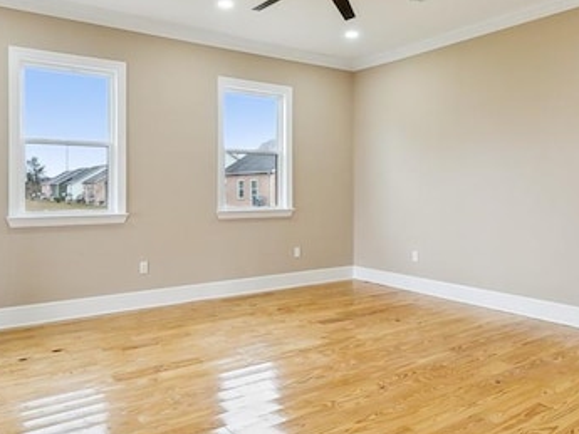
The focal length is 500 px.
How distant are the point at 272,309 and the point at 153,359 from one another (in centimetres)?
172

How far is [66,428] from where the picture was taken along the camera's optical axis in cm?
258

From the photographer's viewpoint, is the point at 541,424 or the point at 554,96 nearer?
the point at 541,424

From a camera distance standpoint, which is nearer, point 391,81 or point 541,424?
point 541,424

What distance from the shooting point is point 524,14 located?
476 cm

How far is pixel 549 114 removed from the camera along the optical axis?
185 inches

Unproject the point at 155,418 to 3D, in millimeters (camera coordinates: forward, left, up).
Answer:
(2712, 725, -1077)

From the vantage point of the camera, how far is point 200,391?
3074 mm

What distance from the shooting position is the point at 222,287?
222 inches

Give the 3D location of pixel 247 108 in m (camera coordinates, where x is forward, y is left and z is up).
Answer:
(5.88, 0.51, 1.31)

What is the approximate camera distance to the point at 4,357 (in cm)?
362

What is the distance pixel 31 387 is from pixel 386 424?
2150 millimetres

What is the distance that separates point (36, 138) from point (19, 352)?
192 cm

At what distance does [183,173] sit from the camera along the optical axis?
5.30m

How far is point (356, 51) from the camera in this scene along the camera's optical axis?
6143 mm

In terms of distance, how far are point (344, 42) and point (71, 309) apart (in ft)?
13.5

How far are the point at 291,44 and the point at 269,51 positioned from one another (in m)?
0.27

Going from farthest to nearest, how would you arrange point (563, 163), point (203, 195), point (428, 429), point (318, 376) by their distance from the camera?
point (203, 195) → point (563, 163) → point (318, 376) → point (428, 429)

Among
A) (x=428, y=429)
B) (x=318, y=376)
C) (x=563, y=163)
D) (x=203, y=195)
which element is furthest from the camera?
(x=203, y=195)

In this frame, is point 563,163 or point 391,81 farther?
point 391,81

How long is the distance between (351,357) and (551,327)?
6.65 feet

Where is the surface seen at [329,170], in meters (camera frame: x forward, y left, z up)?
(6.54, -0.52, 0.62)

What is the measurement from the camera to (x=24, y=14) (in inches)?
170
